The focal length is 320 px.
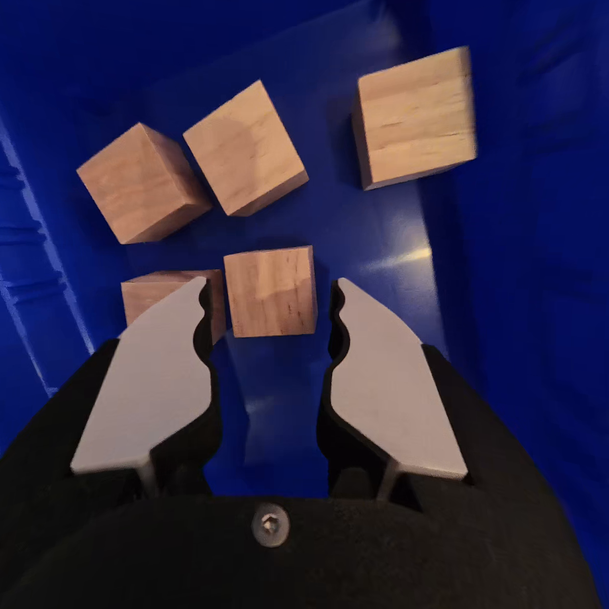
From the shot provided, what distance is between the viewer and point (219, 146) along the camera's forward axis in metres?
0.131

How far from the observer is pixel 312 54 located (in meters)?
0.155

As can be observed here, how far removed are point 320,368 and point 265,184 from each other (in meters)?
0.111

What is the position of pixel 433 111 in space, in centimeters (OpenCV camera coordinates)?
(4.7, -7.2, 12.4)

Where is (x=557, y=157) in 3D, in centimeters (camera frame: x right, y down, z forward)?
(7.6, -4.5, 10.6)

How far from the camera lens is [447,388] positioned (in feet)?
0.273

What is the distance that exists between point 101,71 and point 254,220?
97 mm

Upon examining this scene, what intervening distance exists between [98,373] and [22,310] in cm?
7.7

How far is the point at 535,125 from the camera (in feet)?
0.360

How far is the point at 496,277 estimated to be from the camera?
15.3 cm

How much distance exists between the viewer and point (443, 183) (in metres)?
0.167

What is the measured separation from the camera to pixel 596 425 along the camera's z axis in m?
0.120

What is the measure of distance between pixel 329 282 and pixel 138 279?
0.332ft

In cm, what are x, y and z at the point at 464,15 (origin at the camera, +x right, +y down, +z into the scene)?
(5.9, -11.0, 12.7)

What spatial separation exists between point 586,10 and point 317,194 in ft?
0.351

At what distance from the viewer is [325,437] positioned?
76 mm

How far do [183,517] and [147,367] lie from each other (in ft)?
0.135

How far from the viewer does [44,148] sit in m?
0.140
